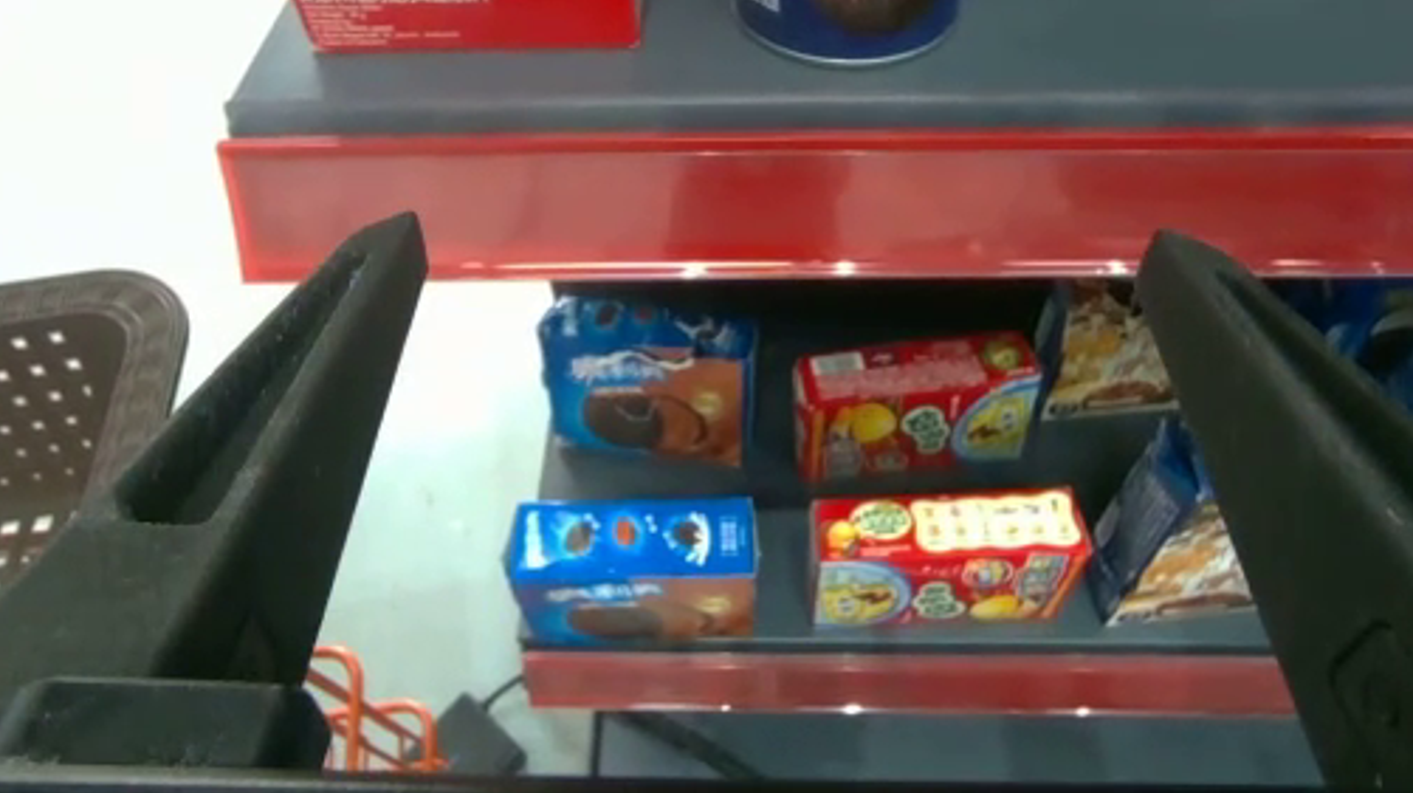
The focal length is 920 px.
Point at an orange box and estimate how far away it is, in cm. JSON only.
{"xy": [949, 554], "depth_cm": 46.1}
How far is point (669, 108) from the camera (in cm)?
23.0
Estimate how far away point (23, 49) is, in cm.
162.5
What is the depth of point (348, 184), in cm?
23.4
